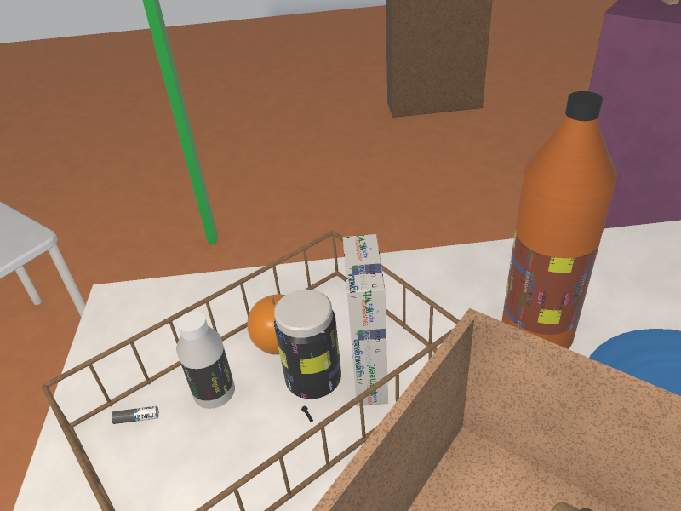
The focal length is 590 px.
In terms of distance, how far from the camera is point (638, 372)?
67.5cm

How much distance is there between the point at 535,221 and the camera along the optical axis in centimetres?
60.0

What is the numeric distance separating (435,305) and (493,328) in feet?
0.506

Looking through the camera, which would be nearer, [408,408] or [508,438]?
[408,408]

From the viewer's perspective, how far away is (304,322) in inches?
24.12

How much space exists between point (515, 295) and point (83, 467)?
0.482 m

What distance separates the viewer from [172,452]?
0.640 metres

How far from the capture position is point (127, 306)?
0.827 m

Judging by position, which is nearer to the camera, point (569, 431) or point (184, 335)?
point (569, 431)

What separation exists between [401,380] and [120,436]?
0.326m

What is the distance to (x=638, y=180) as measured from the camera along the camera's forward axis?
1776mm

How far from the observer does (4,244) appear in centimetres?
168.3

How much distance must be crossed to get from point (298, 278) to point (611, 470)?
0.467 m

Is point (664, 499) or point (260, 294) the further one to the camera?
point (260, 294)

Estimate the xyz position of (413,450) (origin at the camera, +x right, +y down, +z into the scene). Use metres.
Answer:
(0.064, 0.170, 0.516)

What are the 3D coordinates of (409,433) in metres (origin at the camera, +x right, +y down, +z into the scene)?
(0.057, 0.148, 0.490)

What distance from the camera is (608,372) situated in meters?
0.475
